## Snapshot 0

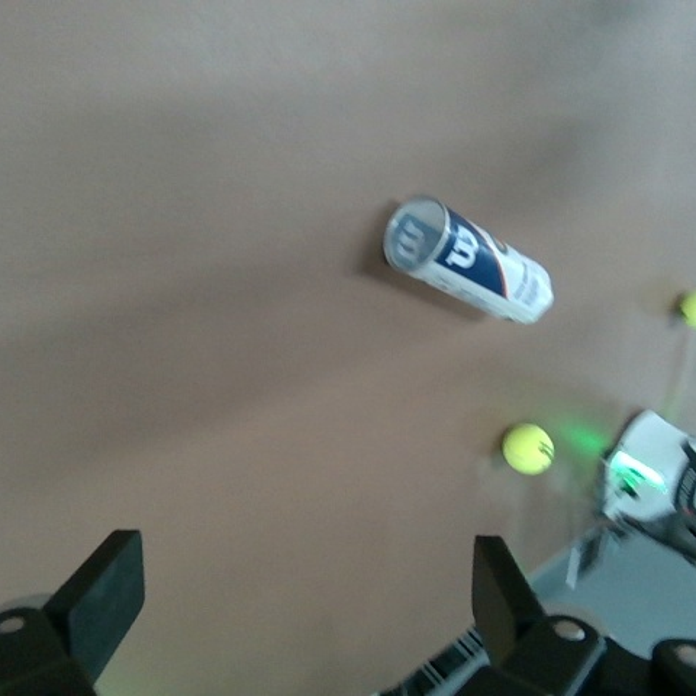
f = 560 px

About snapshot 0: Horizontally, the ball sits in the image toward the right.
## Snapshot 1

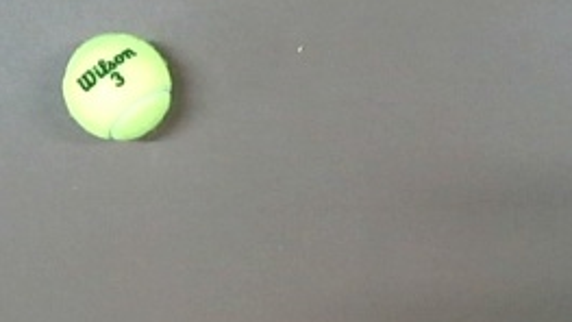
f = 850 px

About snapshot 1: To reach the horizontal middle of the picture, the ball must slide right.
